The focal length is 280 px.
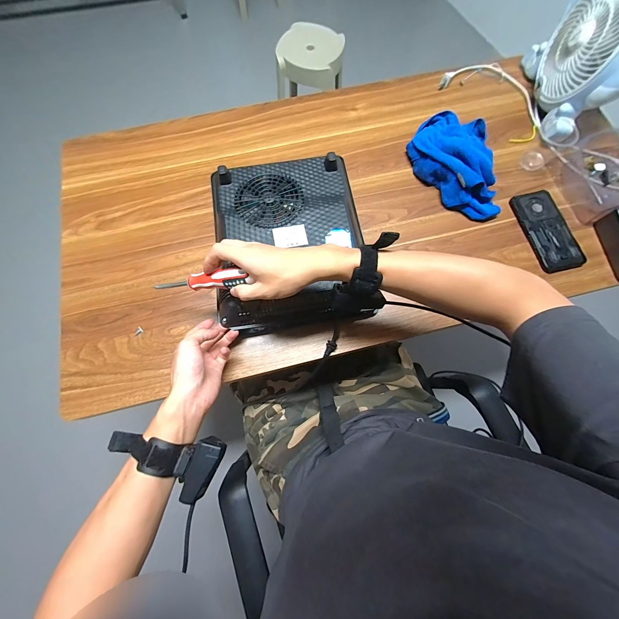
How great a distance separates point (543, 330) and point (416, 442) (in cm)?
23.5

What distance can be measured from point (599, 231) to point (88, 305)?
0.983 meters

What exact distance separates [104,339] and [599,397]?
25.58 inches

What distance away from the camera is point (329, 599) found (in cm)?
21.6

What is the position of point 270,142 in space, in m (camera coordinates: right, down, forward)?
(-0.086, -0.370, 0.625)

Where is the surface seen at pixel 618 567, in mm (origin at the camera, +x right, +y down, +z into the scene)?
(186, 155, 169)

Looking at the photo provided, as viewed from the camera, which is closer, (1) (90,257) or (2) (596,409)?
(2) (596,409)

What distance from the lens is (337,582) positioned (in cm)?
22.6

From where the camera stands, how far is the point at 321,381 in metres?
0.632

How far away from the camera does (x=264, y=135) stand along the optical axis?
63.1 centimetres

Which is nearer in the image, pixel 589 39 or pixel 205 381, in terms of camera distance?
pixel 205 381

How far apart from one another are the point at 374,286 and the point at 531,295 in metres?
0.163

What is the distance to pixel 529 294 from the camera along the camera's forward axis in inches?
11.83

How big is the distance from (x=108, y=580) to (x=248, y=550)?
0.270 meters

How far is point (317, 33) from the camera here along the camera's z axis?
1192mm

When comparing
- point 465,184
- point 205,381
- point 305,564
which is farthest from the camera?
point 465,184

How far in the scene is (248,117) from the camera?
64.5 centimetres

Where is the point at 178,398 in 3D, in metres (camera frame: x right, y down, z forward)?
(-0.160, 0.109, 0.344)

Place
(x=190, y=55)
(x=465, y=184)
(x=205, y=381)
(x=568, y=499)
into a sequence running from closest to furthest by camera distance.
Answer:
(x=568, y=499), (x=205, y=381), (x=465, y=184), (x=190, y=55)

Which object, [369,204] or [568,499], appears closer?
[568,499]

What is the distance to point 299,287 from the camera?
346 millimetres

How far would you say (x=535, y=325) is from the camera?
285mm

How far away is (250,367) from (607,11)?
918 millimetres
